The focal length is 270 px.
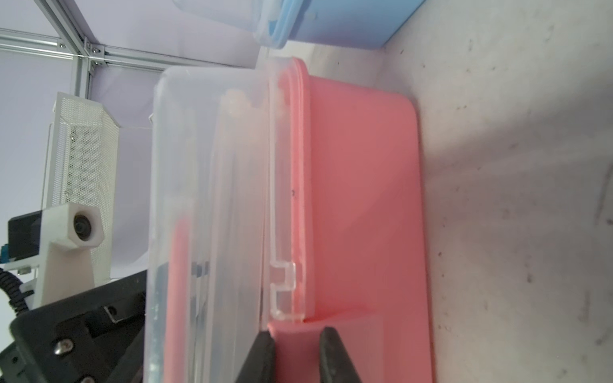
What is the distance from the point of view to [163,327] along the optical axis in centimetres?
10.3

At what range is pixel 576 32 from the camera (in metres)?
0.085

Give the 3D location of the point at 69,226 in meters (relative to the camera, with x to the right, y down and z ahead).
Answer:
(-0.158, 0.022, 0.172)

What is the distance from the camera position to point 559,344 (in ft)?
0.291

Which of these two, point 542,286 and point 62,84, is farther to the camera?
point 62,84

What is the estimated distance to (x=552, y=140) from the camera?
0.091 meters

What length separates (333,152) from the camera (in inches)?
4.78

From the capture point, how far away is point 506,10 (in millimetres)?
104

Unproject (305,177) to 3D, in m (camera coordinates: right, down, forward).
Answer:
(-0.001, -0.005, 0.110)

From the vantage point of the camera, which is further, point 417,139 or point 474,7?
point 417,139

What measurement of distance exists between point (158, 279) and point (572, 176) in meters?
0.145

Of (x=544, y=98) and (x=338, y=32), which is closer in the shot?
(x=544, y=98)

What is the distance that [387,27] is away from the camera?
15.9cm

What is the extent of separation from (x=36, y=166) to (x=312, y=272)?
2.472ft

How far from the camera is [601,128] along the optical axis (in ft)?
0.263

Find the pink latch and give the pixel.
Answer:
(359, 360)

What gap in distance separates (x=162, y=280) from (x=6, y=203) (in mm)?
726
